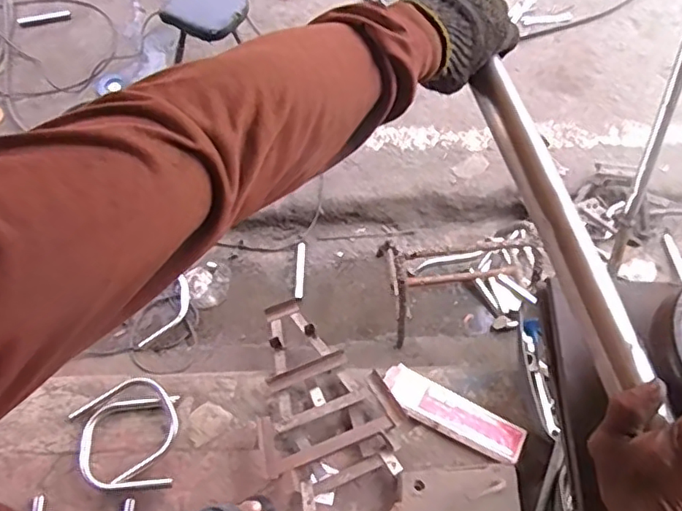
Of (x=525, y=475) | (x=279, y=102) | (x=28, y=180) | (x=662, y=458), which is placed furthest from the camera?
(x=525, y=475)

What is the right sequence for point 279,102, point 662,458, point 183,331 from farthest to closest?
point 183,331, point 662,458, point 279,102

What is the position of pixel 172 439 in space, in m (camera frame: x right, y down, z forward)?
(-0.377, 0.412, 1.305)

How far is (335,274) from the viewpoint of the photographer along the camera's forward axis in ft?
5.46

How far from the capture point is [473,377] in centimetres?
140.6

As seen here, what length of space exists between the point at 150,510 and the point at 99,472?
14.7 centimetres

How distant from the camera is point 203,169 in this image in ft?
0.92

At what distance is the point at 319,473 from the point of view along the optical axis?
4.184 feet

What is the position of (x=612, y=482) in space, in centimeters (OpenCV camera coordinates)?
(18.2, 15.2, 39.1)

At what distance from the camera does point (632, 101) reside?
1.86 meters

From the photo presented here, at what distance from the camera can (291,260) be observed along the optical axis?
1663 mm

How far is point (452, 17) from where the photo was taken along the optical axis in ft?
1.48

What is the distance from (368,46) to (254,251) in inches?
52.70

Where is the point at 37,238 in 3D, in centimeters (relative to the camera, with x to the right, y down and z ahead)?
(-11.2, -0.6, 21.5)

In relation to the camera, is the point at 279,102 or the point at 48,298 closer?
the point at 48,298

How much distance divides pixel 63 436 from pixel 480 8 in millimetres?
1279

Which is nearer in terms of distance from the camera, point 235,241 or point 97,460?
point 97,460

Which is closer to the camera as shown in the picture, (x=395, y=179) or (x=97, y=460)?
(x=97, y=460)

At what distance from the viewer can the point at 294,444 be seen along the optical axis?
1.35 metres

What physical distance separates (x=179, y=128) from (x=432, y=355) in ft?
4.50

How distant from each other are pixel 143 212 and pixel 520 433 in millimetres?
1226

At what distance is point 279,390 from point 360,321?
393 millimetres

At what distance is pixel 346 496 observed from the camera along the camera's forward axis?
4.181 ft
